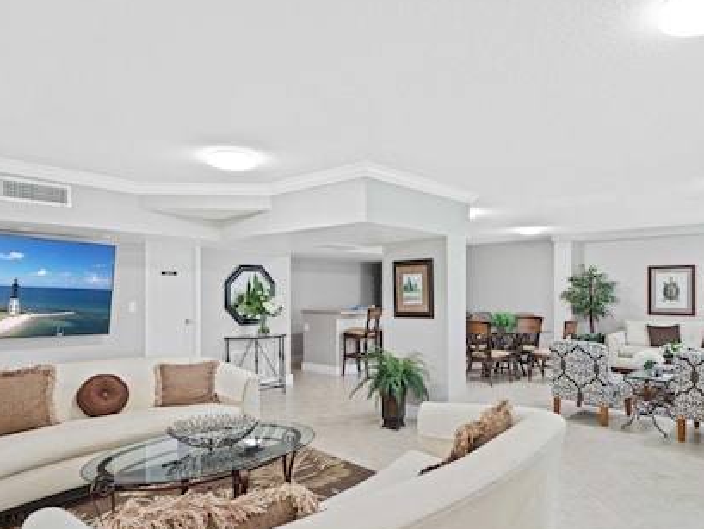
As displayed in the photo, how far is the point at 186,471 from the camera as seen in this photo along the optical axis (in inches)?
102

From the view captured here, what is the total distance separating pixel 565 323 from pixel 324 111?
23.2 feet

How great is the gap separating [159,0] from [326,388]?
18.8ft

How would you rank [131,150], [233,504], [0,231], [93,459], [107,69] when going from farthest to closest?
[0,231], [131,150], [93,459], [107,69], [233,504]

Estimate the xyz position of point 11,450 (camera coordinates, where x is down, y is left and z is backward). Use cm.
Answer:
(113, 205, -295)

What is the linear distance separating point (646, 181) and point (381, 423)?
3.58 meters

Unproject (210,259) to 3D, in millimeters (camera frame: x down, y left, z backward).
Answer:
(-56, 1851, -6484)

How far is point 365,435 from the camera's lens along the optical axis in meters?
4.64

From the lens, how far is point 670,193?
516 centimetres

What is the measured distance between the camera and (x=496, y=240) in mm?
9311

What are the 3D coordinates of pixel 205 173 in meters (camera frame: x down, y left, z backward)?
(-0.81, 1.30, -4.44)

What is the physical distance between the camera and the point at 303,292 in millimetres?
9814

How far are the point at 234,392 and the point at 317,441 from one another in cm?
91

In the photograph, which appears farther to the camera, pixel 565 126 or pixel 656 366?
pixel 656 366

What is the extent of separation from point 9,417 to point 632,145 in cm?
482

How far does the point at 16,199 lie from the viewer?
13.7ft

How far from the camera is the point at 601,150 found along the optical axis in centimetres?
370

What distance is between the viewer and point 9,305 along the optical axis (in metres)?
4.53

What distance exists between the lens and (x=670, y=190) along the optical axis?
4999 millimetres

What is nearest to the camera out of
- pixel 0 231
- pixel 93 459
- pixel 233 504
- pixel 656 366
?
pixel 233 504

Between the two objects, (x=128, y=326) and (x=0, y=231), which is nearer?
(x=0, y=231)

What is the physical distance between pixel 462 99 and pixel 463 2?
0.93 m

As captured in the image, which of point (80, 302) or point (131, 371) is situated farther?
point (80, 302)
